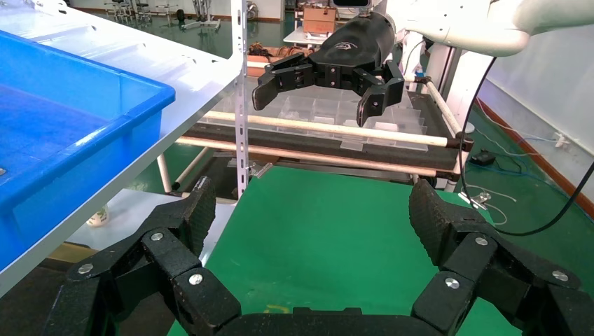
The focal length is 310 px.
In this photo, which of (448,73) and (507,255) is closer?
(507,255)

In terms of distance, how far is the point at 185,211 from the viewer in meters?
0.125

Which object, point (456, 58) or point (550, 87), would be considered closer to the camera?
point (456, 58)

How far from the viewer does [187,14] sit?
4620mm

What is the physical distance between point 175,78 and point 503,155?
2.955 m

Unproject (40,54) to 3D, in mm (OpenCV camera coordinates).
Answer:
(-338, -155, 397)

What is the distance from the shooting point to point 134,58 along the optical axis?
0.604 meters

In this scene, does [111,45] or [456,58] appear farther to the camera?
[456,58]

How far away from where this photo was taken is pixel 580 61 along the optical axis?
7.453 ft

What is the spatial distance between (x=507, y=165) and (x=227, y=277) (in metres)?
2.753

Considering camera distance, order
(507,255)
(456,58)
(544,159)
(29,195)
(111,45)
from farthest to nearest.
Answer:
1. (544,159)
2. (456,58)
3. (111,45)
4. (29,195)
5. (507,255)

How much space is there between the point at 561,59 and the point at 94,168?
328.6cm

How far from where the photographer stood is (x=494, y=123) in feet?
10.419

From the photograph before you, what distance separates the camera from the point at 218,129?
1069 mm

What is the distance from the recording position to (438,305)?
0.255 feet

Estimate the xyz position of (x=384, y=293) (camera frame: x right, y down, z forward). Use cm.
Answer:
(15.7, 22.0, 54.8)

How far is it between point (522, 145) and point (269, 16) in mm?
3768

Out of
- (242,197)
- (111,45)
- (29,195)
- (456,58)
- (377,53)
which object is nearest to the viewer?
(29,195)

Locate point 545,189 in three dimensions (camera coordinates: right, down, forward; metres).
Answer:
(1.888, 0.134, 2.301)

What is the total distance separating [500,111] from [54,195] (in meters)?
3.715

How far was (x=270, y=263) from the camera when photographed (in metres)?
0.591

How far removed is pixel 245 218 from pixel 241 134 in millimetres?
192

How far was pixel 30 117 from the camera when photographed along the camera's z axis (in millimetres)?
391
